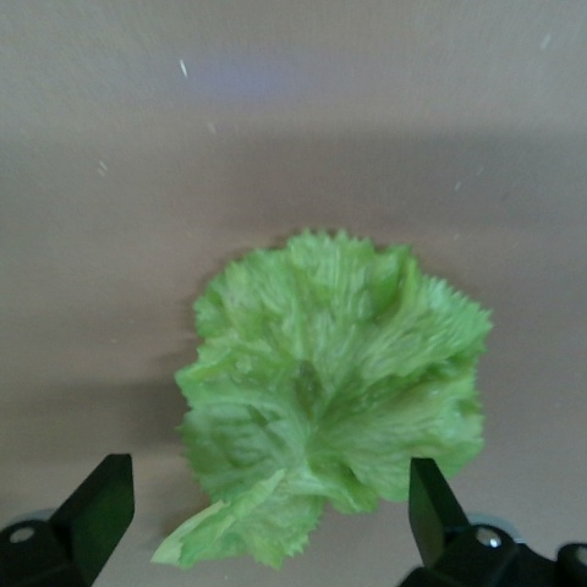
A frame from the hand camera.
* **the leaf left-right relation to gripper:** Right
* **axial distance tip to the leaf:** 2 centimetres
* **the leaf above/below tool axis (wrist cam):** Up by 2 centimetres
